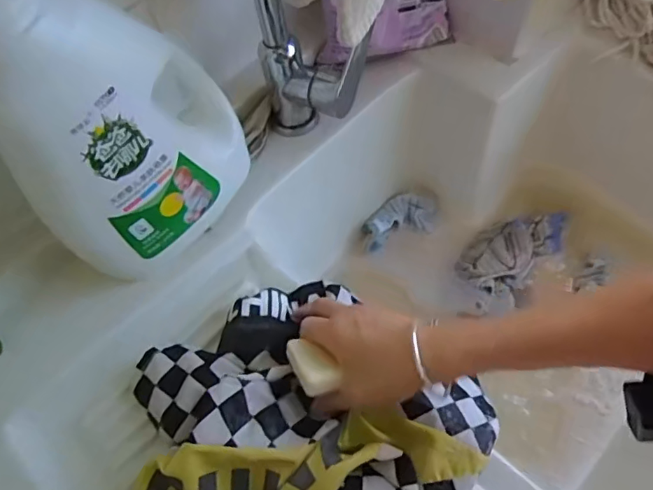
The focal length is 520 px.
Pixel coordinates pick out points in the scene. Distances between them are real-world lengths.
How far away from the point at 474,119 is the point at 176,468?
51.8 centimetres

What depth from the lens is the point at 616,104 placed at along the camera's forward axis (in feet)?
2.038

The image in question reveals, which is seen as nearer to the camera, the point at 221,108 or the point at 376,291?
the point at 221,108

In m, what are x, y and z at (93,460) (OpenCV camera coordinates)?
(-0.191, 0.177, 0.430)

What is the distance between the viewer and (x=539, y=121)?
0.669 meters

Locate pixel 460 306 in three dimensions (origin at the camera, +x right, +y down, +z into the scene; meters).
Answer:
(0.167, 0.076, 0.652)

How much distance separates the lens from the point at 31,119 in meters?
0.317

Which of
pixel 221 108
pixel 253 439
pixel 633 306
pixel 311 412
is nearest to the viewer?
pixel 633 306

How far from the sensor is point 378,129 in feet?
2.093

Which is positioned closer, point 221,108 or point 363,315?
point 363,315

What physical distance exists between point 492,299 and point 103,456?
0.460m

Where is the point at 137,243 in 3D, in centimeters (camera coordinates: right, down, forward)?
(-15.6, -0.1, 43.4)

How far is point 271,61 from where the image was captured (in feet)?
1.643

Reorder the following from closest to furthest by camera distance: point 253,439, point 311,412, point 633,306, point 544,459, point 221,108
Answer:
point 633,306 → point 253,439 → point 311,412 → point 221,108 → point 544,459

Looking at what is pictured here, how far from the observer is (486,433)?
0.402 meters

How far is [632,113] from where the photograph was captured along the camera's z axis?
24.26 inches

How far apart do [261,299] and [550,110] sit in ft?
1.474

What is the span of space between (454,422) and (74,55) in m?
0.360

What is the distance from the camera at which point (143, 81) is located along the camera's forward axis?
0.362m

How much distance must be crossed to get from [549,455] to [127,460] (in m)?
0.423

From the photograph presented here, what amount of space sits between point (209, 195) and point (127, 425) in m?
0.206

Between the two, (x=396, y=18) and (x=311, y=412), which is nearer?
(x=311, y=412)

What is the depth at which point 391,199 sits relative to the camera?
69.9 cm
